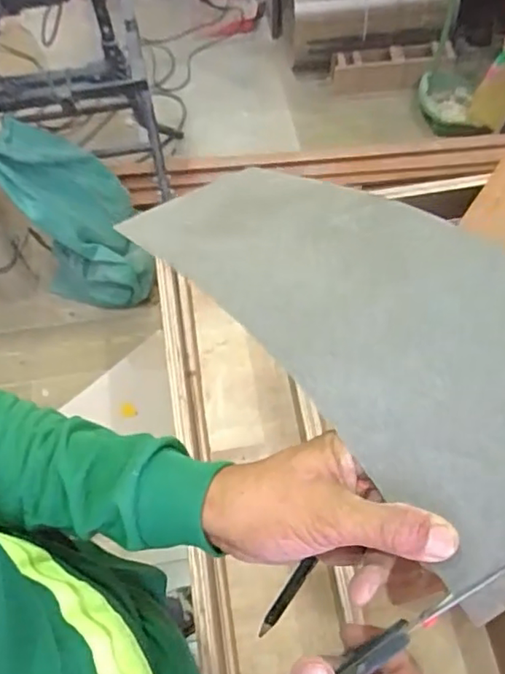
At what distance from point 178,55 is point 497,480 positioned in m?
2.604

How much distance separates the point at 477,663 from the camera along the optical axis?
966mm

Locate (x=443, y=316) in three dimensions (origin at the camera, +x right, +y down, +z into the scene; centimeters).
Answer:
(11.9, -0.8, 36.4)

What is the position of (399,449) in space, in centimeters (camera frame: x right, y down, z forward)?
(8.3, 6.6, 31.4)

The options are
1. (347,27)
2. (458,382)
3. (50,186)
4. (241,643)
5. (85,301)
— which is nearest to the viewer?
(458,382)

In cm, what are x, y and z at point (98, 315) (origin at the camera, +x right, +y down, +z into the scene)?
(-46.3, -3.7, 184.4)

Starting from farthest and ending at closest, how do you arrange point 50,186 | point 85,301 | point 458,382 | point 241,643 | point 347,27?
point 347,27, point 85,301, point 50,186, point 241,643, point 458,382

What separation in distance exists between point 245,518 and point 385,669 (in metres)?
0.115

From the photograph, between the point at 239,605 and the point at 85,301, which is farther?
the point at 85,301

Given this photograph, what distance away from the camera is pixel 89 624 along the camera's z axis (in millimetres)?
328

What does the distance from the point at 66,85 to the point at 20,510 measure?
136.8 cm

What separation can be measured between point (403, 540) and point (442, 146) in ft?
6.562

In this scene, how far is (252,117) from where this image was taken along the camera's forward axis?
2.412 metres

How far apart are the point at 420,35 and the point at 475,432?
219.4 cm

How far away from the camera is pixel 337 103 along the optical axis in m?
2.321

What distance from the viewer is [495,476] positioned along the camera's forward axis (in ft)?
0.987

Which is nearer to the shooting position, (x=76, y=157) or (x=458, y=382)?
(x=458, y=382)

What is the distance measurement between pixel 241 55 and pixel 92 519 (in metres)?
2.418

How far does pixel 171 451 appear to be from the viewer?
0.358 m

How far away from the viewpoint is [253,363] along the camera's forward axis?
141.3cm

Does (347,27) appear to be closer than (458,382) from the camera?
No

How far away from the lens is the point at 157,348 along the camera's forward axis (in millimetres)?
1735

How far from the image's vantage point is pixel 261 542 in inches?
11.92
